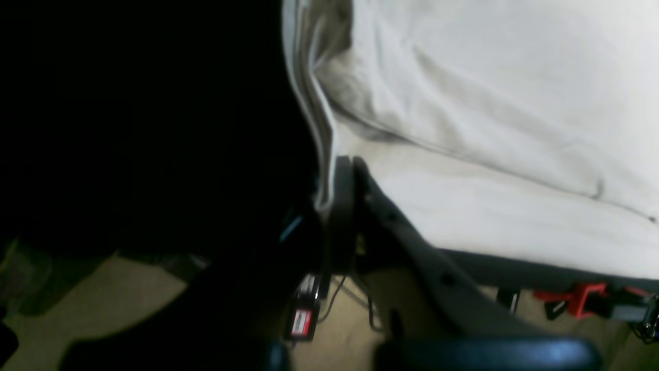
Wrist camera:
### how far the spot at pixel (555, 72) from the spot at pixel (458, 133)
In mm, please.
In the real scene, the spot at pixel (555, 72) and the spot at pixel (458, 133) are separated by 81 millimetres, point to point.

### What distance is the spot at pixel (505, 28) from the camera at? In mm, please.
The range from the camera to the spot at pixel (505, 28) is 159 millimetres.

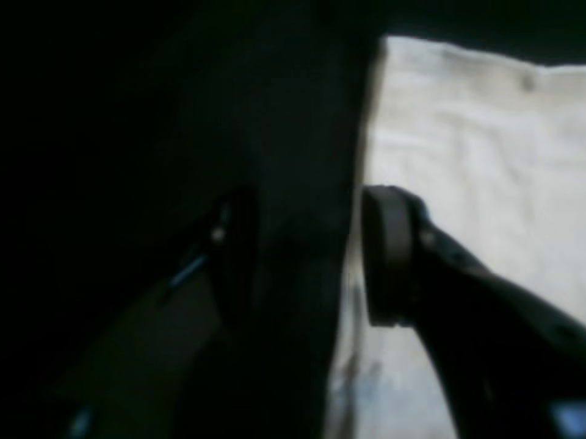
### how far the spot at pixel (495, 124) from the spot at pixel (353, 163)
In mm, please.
In the real scene, the spot at pixel (495, 124) and the spot at pixel (353, 163) are separated by 75 millimetres, point to point.

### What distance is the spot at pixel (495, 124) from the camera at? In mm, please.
The range from the camera to the spot at pixel (495, 124) is 160 millimetres.

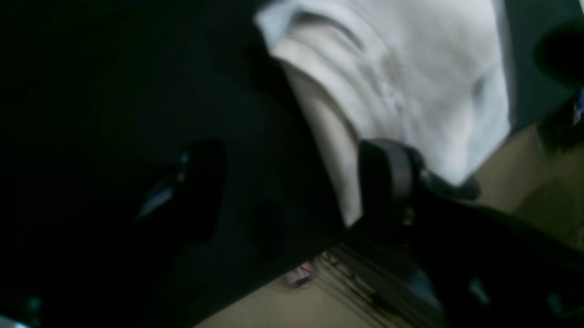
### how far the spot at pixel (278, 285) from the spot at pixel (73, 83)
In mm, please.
In the real scene, the spot at pixel (278, 285) and the spot at pixel (73, 83) are separated by 1005 millimetres, point to point.

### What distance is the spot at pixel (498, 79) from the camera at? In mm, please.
The range from the camera to the spot at pixel (498, 79) is 262 millimetres.

